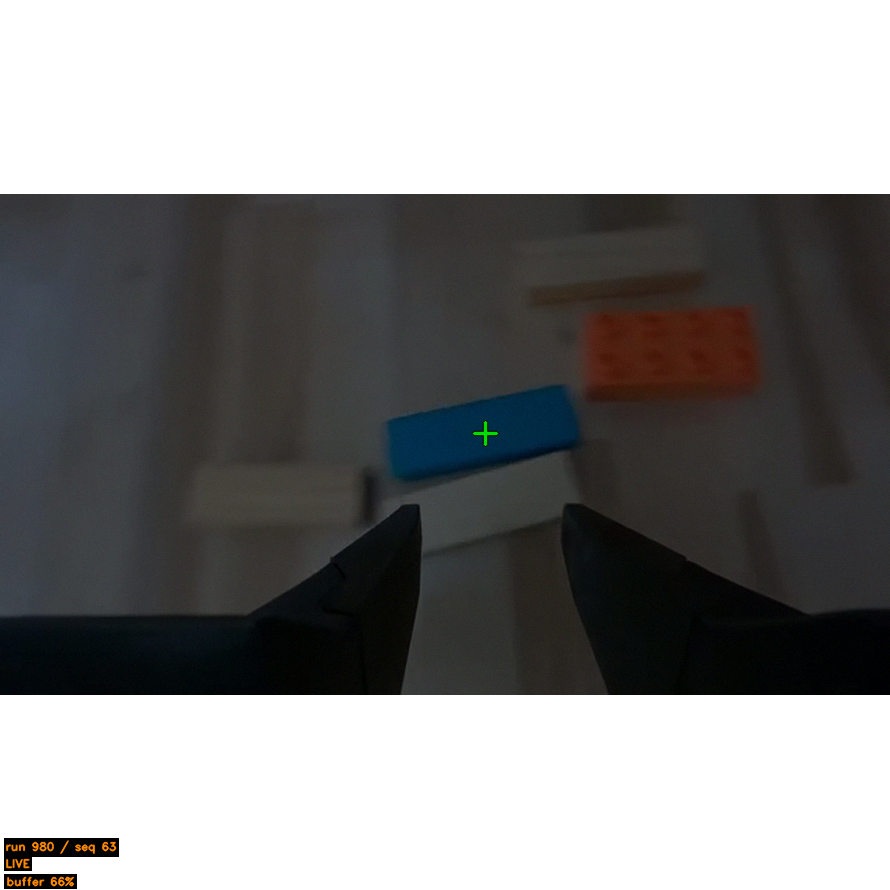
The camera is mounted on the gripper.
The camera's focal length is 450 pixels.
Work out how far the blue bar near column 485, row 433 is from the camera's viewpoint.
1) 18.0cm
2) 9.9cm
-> 1)
